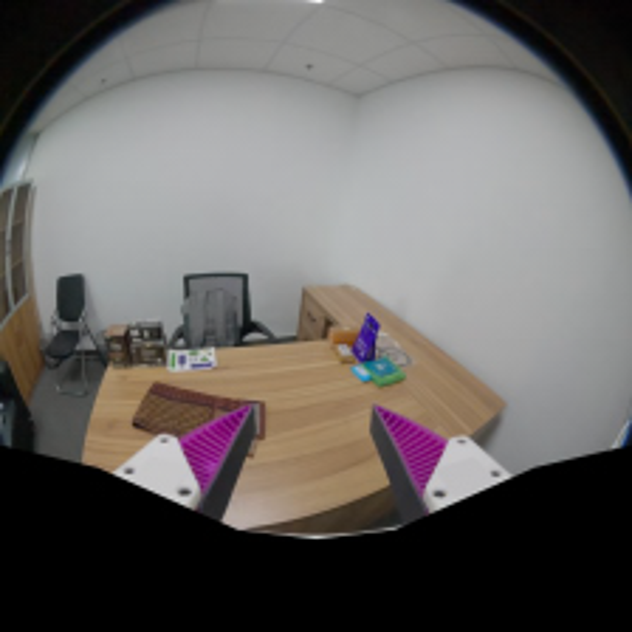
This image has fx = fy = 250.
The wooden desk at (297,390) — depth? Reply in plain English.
From the viewpoint of this photo, the wooden desk at (297,390) is 0.81 m away.
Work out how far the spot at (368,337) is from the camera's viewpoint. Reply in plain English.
Along the camera's viewing axis, the spot at (368,337) is 1.00 m out.
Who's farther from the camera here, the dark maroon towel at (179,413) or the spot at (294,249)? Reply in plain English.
Out of the dark maroon towel at (179,413) and the spot at (294,249), the one further from the camera is the spot at (294,249).
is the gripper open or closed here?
Open, nothing between the fingers
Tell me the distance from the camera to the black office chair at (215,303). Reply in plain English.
The z-distance from the camera to the black office chair at (215,303) is 1.29 m.
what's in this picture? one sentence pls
A wide fisheye view of a white-walled office with a wooden desk holding a brown patterned cloth, some boxes and colorful packs, chairs beyond it, and two gripper fingers in the foreground.
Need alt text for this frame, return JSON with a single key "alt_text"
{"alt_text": "Fisheye view of an office desk with a patterned cloth and colorful packages, seen past two magenta-lined gripper fingers"}
